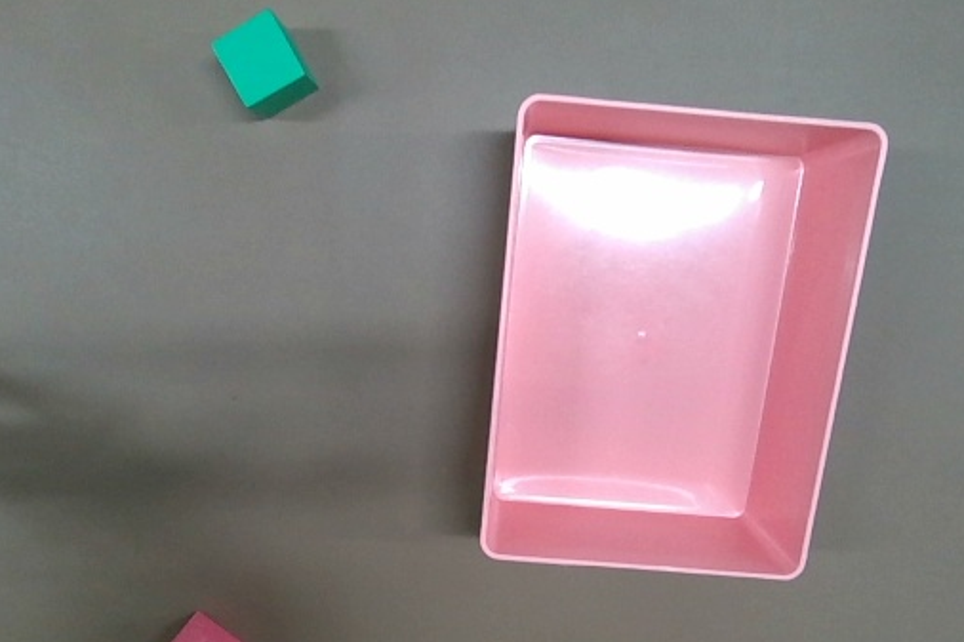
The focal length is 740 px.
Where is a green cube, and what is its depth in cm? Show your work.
Pixel: (267, 71)
Endpoints: (233, 83), (296, 47)
Size in the image = sqrt((296 - 233)**2 + (83 - 47)**2) = 73 px
True size ~ 5.1 cm
Depth = focal length * true size / size in the image = 740 * 5.1 / 73 = 51.7 cm
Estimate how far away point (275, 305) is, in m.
0.60
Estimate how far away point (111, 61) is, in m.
0.55
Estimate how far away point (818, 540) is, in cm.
64.4
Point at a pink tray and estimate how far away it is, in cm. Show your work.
Pixel: (686, 242)
Endpoints: (502, 324), (843, 355)
Size in the image = sqrt((843 - 502)**2 + (355 - 324)**2) = 342 px
True size ~ 25.4 cm
Depth = focal length * true size / size in the image = 740 * 25.4 / 342 = 55.0 cm
